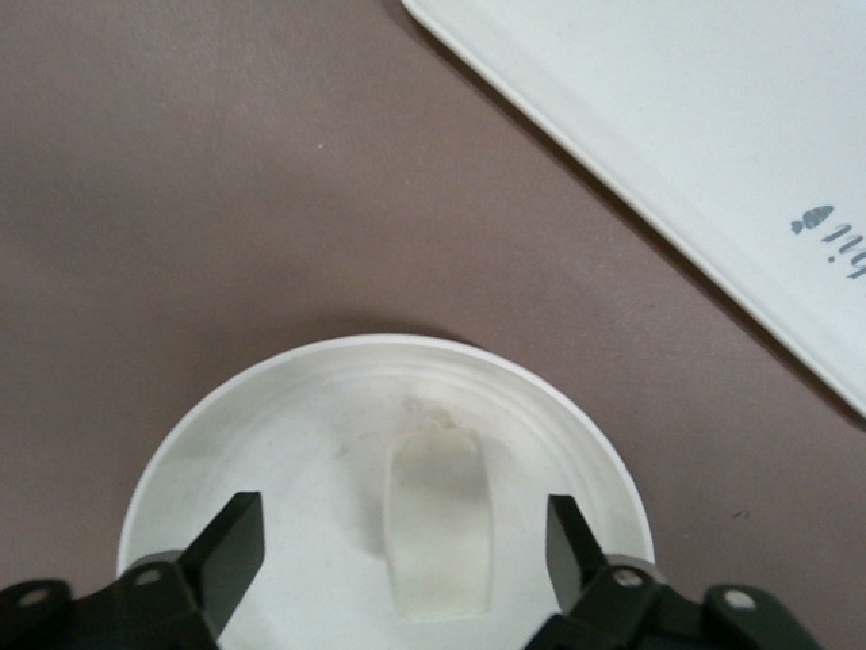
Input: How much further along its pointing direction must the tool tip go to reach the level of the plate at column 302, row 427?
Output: Roughly 3.8 centimeters.
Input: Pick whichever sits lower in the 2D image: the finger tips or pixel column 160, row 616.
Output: In the 2D image, pixel column 160, row 616 appears lower than the finger tips.
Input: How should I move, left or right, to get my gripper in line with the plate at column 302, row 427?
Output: Left, judging by the image.
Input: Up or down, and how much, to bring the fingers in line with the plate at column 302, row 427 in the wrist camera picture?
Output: Move 2.2 centimeters up.
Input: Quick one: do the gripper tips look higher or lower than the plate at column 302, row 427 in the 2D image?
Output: In the 2D image, the gripper tips appear lower than the plate at column 302, row 427.
